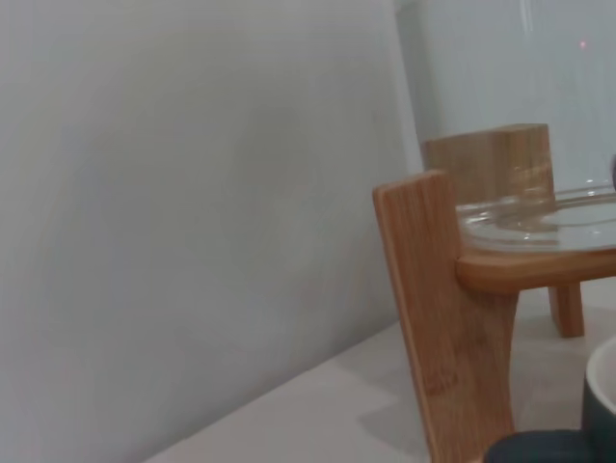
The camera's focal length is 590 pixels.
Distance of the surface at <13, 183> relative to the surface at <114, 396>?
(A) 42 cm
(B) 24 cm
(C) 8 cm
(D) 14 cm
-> D
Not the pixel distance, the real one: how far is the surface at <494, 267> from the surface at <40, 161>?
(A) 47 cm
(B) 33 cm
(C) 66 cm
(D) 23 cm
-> D
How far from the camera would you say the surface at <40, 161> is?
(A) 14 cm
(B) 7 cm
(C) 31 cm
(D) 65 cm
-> C
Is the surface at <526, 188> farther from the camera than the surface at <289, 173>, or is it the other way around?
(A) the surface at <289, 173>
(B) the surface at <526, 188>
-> A
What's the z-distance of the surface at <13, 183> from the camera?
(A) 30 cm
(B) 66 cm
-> A
